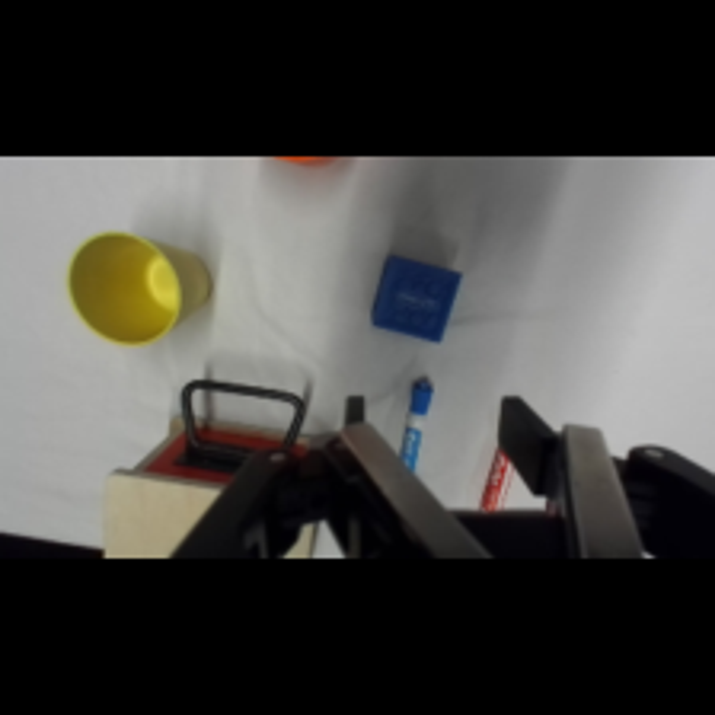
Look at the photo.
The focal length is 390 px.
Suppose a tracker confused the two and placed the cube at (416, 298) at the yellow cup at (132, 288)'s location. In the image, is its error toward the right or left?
Left.

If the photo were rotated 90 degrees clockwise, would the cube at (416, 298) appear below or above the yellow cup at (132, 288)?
Below.

